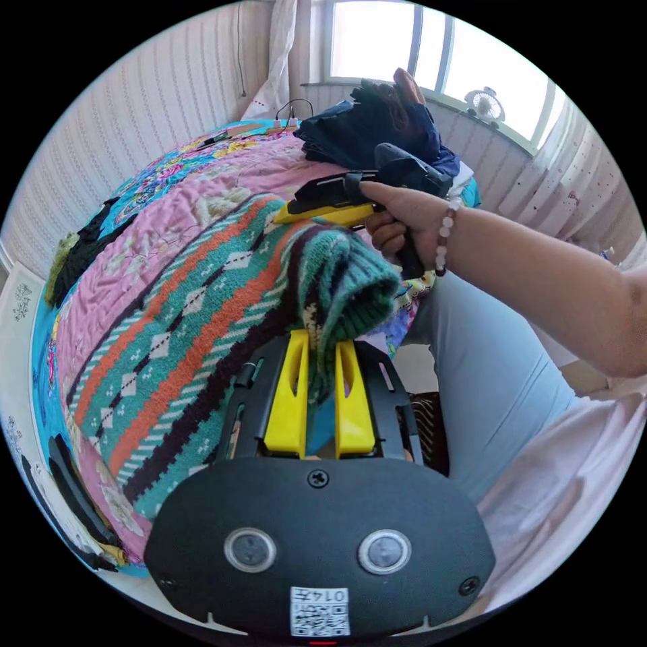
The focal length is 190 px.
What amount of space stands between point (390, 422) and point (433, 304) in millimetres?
342

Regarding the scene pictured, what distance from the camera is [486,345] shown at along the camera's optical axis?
22.1cm

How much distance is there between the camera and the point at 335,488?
4.3 centimetres

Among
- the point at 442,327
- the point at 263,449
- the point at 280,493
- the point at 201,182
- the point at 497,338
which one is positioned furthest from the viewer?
the point at 201,182

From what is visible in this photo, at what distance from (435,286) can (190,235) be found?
1.894 feet

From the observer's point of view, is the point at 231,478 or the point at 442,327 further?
the point at 442,327

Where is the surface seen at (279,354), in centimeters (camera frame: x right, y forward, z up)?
(-2.5, 9.8, -1.3)

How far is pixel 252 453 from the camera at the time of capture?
0.181ft

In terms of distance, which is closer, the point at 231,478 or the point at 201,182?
the point at 231,478

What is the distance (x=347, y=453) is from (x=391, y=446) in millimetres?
16

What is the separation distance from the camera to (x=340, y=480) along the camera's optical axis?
45mm

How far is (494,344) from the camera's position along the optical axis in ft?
0.687

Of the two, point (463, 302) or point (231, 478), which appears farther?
point (463, 302)

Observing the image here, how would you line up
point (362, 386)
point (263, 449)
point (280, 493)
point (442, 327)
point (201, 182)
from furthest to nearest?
1. point (201, 182)
2. point (442, 327)
3. point (362, 386)
4. point (263, 449)
5. point (280, 493)

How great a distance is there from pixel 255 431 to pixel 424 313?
38.1 cm

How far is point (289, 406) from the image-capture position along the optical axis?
0.240 feet

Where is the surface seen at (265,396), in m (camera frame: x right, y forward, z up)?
(-0.026, 0.076, -0.028)

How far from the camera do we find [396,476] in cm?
4.5

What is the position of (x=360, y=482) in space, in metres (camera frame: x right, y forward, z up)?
(0.010, 0.044, -0.044)

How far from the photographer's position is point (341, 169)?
470mm

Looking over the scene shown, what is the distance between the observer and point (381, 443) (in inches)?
2.38

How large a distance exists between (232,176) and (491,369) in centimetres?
80.3

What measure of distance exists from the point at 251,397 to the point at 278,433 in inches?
0.82
